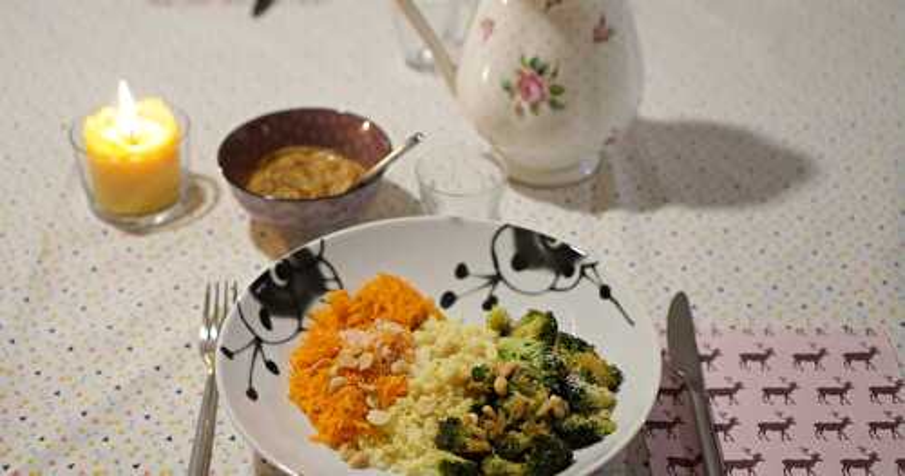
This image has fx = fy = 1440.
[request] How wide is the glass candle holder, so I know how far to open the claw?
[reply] ~7.5 cm
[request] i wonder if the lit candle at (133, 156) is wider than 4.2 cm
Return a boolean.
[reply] True
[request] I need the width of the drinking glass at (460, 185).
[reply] ~5.9 cm
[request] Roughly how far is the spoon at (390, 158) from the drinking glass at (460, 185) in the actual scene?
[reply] ~6.5 cm
